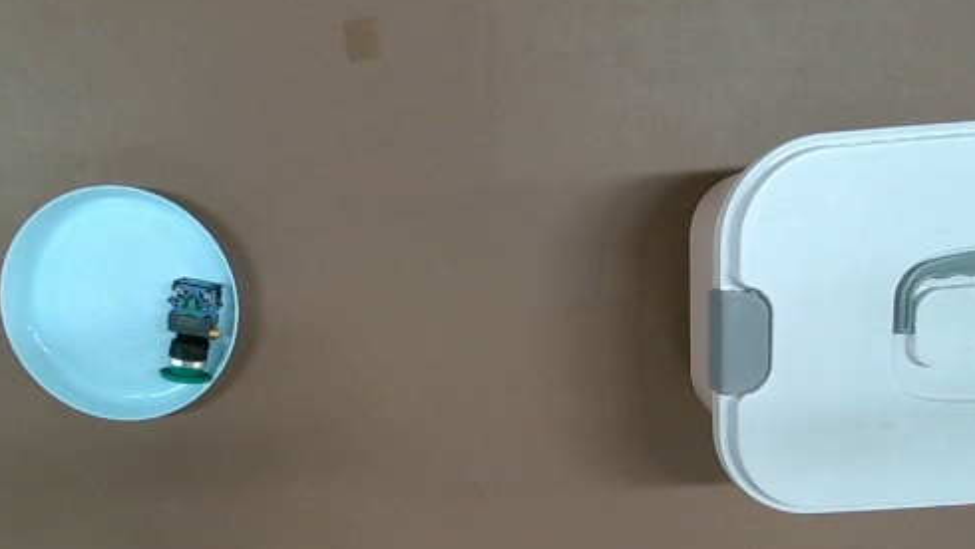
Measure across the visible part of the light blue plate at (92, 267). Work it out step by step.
Real span ≈ 18.3 cm
Opposite edges: (119, 187), (119, 418)
Apparent span = 418 - 187 = 231 px
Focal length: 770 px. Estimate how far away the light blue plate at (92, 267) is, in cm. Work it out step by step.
Distance from the camera = focal length * real span / apparent span = 770 * 18.3 / 231 = 61.0 cm
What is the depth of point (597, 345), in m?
0.625
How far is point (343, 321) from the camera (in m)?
0.620
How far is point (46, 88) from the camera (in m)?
0.582
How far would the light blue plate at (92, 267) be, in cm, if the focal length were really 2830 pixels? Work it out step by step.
Distance from the camera = focal length * real span / apparent span = 2830 * 18.3 / 231 = 224.2 cm
